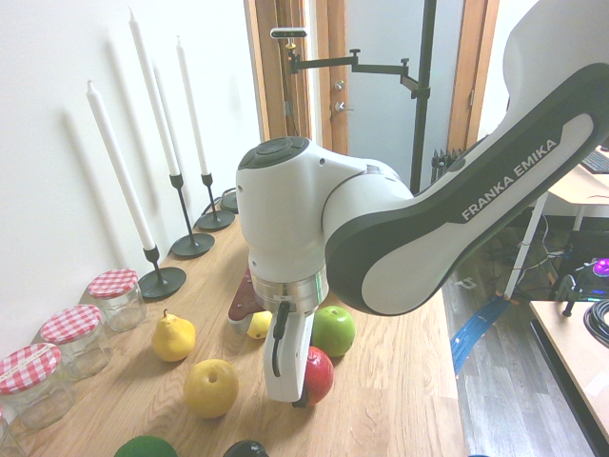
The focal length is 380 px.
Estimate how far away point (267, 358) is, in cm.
37.9
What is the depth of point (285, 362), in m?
0.38
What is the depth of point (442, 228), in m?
0.28
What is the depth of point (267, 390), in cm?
39.5
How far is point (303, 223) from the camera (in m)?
0.36
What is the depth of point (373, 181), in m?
0.35
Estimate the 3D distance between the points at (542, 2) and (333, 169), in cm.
21.7
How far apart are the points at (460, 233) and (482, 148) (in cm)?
6.5
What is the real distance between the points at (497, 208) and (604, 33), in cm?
14.4
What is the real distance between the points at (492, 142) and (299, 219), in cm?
17.1
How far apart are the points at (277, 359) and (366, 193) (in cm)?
17.8
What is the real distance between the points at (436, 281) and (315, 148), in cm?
16.0
